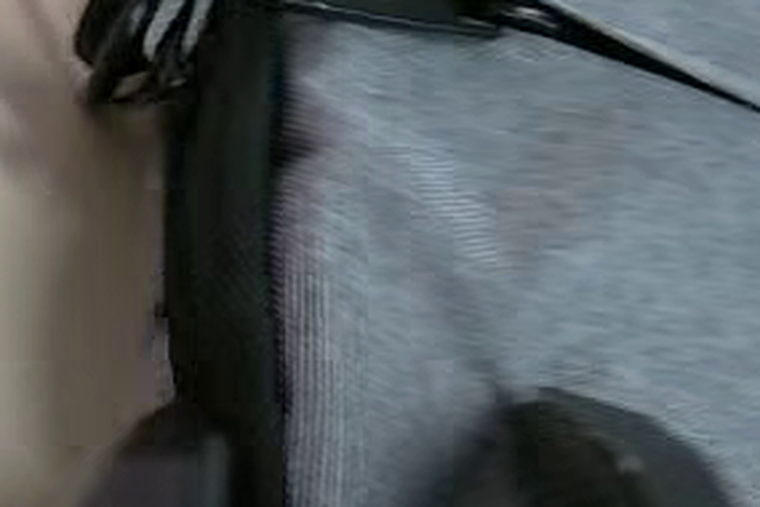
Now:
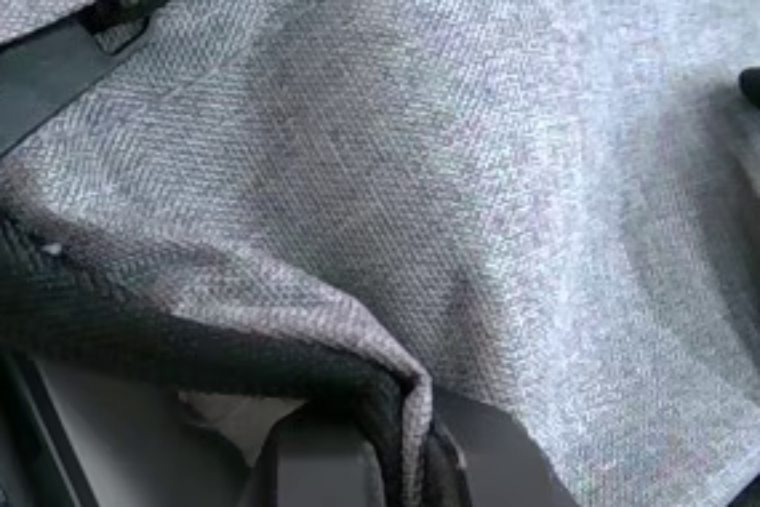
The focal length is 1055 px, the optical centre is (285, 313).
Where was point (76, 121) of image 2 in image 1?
moved
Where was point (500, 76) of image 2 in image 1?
moved
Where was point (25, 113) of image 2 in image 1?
moved
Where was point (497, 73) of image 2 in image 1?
moved
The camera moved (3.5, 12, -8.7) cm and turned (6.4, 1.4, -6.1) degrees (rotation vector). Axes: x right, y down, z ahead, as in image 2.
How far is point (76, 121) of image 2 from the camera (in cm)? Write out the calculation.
Same point in image 1: it moved, so can't triangulate
Depth by eye ≈ 10.8 cm
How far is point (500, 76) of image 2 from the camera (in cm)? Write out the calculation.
Same point in image 1: it moved, so can't triangulate
Depth by eye ≈ 11.7 cm
